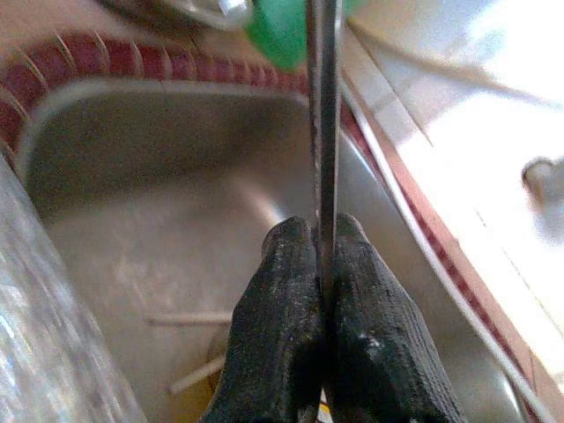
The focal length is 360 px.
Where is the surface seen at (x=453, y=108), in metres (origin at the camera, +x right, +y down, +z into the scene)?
(0.190, -0.110, 0.394)

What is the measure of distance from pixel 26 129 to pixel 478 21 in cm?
41.2

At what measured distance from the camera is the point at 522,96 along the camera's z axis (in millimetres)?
359

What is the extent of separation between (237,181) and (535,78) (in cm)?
32.0

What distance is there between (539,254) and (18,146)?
46.0 centimetres

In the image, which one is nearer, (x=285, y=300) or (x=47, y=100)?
(x=285, y=300)

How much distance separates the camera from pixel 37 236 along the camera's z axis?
0.294ft

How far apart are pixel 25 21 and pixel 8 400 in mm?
146

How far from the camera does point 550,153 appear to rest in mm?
359

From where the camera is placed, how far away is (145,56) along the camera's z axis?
19.0cm

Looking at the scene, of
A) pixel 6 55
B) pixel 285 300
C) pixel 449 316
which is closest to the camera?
pixel 285 300

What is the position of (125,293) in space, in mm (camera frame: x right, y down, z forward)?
(-127, 69, 285)

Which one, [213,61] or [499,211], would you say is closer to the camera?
[213,61]

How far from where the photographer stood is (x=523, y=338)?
407mm

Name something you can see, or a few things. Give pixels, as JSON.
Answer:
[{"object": "thin metal utensil", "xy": [323, 106]}]

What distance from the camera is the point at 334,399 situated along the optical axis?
0.063m

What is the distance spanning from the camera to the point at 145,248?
304 mm

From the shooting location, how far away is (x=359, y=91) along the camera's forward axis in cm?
44.2
